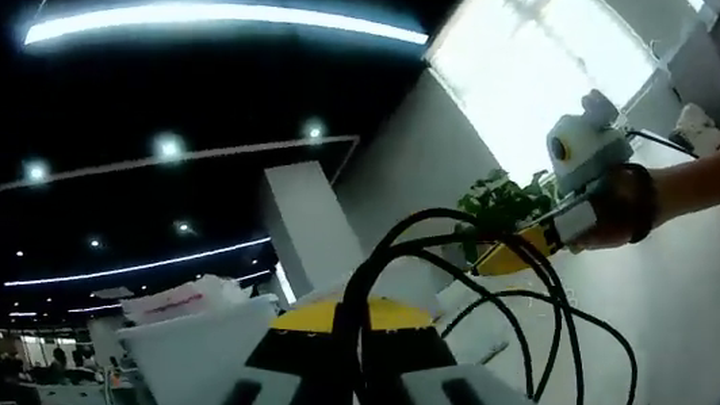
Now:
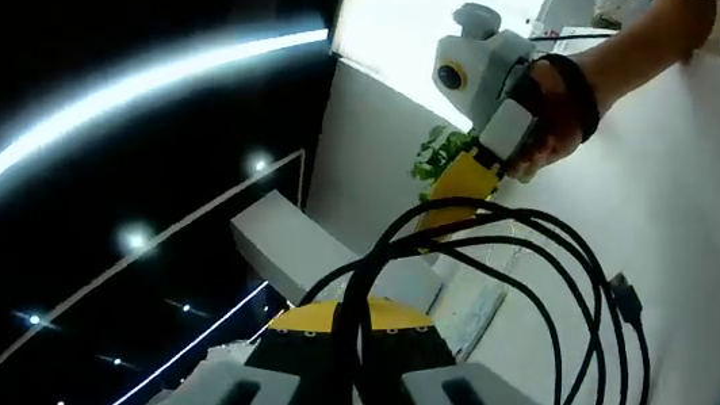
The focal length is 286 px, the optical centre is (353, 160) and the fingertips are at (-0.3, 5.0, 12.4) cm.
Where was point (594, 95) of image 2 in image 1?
[655, 210]
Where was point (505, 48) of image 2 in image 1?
[615, 147]
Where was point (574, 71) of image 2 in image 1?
[647, 184]
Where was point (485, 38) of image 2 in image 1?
[600, 130]
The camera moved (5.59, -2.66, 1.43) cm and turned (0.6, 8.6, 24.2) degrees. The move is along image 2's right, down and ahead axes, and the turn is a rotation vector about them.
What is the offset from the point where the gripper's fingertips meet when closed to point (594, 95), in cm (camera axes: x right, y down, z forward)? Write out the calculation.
Match in image 1: (655, 210)
Lens distortion: too large to triangulate
Depth by eye ≈ 15.8 cm
Right of the camera ≈ 18.7 cm
Down from the camera ≈ -5.0 cm
Offset = (right, down, depth) - fingertips = (18.7, -5.0, 15.8) - (-0.3, 5.0, 12.4) = (19.0, -10.0, 3.4) cm
Is that point where the fingertips would close? no
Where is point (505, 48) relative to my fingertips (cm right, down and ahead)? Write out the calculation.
Match in image 1: (615, 147)
Lens distortion: too large to triangulate
Depth by eye ≈ 17.3 cm
Right of the camera ≈ 10.9 cm
Down from the camera ≈ -8.1 cm
Offset = (right, down, depth) - fingertips = (10.9, -8.1, 17.3) - (-0.3, 5.0, 12.4) = (11.2, -13.1, 4.9) cm
Is that point where the fingertips would close? no
